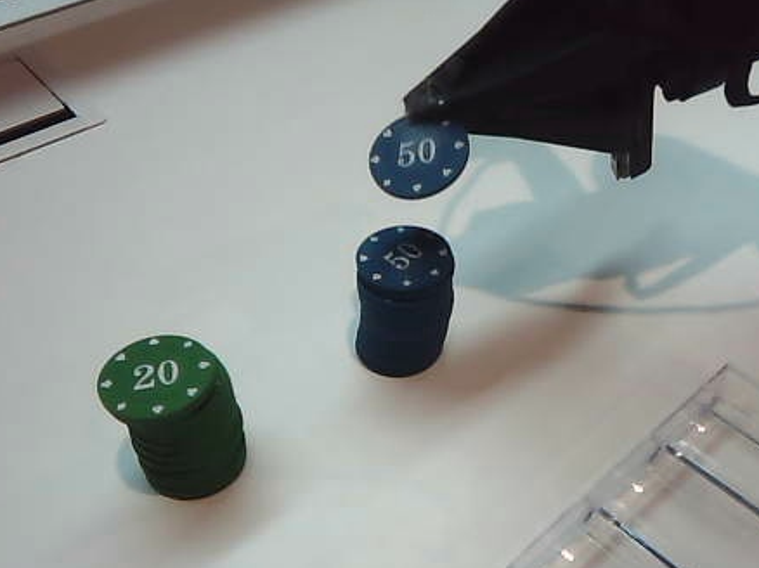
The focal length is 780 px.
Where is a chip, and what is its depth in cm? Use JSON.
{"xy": [416, 158], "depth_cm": 28.9}
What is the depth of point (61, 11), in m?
0.55
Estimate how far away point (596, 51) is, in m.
0.27
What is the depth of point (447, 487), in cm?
30.0
